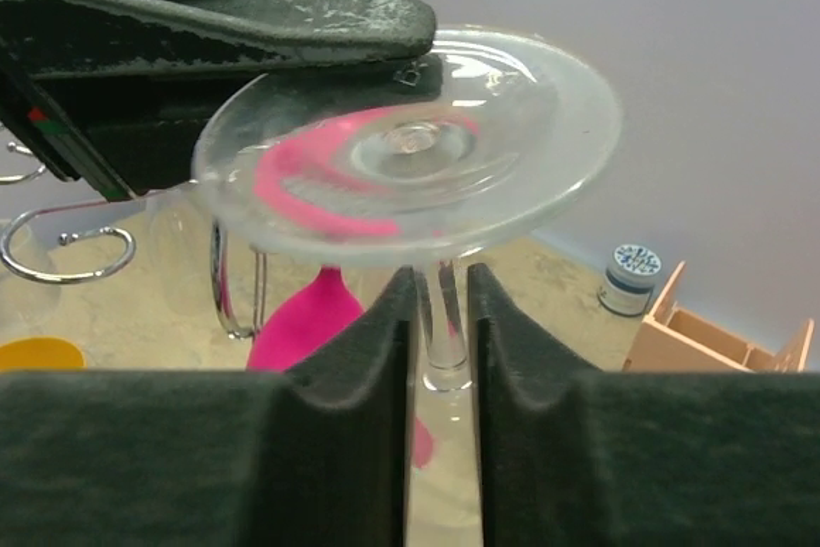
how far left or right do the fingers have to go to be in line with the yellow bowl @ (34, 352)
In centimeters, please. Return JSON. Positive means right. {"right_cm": -29.7}
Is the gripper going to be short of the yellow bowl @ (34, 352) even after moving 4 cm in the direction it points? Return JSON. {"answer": true}
